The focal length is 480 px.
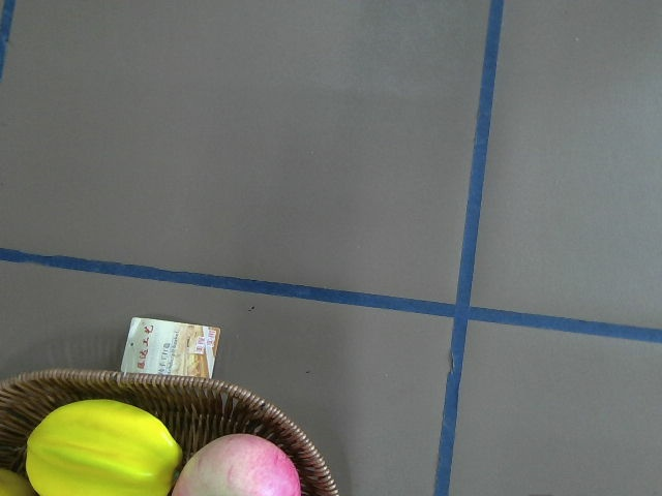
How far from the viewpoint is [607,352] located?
353 mm

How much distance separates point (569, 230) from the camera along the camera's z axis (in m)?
0.359

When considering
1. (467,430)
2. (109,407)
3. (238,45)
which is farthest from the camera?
(238,45)

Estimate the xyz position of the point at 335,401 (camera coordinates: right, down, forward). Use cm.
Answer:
(0.3, 11.9, 36.5)

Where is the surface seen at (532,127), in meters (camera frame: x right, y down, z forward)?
(0.153, -0.091, 0.365)

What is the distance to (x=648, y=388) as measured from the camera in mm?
349

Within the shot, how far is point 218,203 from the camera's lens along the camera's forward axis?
380mm

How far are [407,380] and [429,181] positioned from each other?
153 millimetres

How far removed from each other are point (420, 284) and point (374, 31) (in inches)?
7.98

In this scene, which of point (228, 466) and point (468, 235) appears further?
point (468, 235)

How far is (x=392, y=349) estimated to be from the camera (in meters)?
0.364

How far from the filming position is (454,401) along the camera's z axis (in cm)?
35.9

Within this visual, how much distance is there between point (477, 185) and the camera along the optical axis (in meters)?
0.366

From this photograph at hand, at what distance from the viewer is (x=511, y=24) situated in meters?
0.370

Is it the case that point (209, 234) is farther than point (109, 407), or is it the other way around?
point (209, 234)

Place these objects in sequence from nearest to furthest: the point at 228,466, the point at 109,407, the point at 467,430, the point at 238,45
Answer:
the point at 228,466 → the point at 109,407 → the point at 467,430 → the point at 238,45

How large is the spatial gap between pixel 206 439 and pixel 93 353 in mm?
114

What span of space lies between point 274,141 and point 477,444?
279mm

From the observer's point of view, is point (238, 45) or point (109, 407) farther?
point (238, 45)

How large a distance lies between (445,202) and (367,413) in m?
0.172

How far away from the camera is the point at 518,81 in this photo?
36.8 cm

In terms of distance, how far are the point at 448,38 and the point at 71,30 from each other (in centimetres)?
30.9

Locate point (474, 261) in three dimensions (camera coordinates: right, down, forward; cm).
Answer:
(10.8, 1.2, 36.3)
